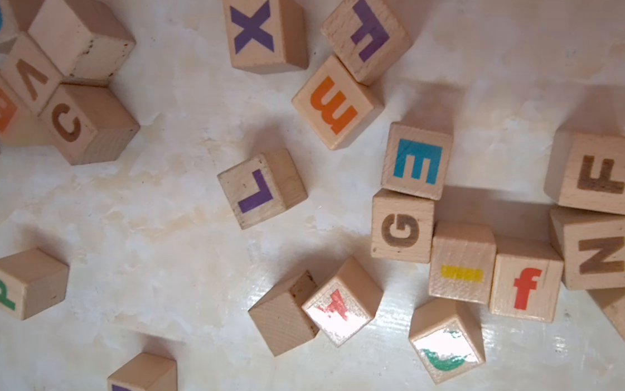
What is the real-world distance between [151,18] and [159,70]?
0.084 feet

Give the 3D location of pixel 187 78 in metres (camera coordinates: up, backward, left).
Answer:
(0.061, -0.236, 0.069)

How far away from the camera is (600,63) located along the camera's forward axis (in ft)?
0.523

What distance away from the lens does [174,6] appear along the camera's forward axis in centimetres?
23.1

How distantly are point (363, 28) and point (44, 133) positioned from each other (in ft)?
0.659

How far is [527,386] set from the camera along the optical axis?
0.629 feet

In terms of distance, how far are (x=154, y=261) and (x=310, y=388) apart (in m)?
0.131

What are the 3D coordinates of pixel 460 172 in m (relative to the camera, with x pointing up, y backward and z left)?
(0.011, -0.188, -0.078)

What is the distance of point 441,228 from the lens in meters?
0.180

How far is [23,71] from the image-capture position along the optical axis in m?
0.235

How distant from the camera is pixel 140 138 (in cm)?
25.4

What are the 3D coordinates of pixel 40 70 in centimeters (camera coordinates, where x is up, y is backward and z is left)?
(6.0, -23.1, 14.1)

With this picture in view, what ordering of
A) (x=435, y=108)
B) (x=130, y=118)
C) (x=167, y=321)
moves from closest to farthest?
(x=435, y=108)
(x=130, y=118)
(x=167, y=321)

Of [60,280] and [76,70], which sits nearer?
[76,70]

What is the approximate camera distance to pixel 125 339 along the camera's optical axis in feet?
0.944

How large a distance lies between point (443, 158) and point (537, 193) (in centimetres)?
5.9

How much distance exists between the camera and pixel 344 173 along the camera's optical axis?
21.1 centimetres

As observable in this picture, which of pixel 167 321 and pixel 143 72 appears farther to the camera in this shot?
pixel 167 321

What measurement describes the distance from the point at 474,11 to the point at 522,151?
6.6 centimetres

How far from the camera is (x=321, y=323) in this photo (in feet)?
0.645

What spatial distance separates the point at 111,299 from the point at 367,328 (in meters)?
0.185

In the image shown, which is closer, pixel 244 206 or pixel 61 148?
pixel 244 206

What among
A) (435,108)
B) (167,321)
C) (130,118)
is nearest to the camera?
(435,108)
